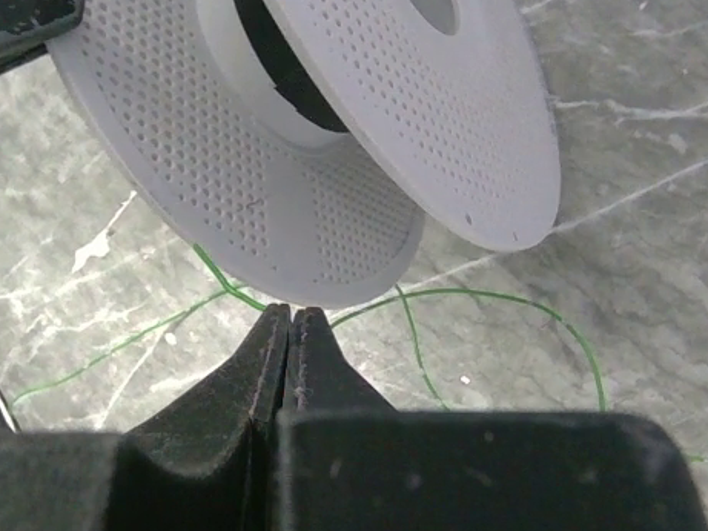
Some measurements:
**Need the closer of the surface at x=100, y=72 and the surface at x=48, y=335 to the camera.**
the surface at x=100, y=72

**Need the closer of the surface at x=567, y=31 and the surface at x=86, y=296 to the camera.**
the surface at x=567, y=31

**Along the viewing direction, how far away is the surface at x=635, y=108? Roughly is fine.**
29 cm

**I need the actual distance from the surface at x=530, y=261 to the surface at x=86, y=296, not the on-screen one. Roughly is fine.**
27 cm

**distance from camera to the surface at x=619, y=91? Roughly is fine.**
29 cm

**If you measured straight from the surface at x=48, y=335 to the surface at x=635, y=108 with a ruler, what would you get? Roughly is fine.**
36 cm

**Please report the distance between the lens and the surface at x=530, y=261. Roughly is fine.**
30 cm

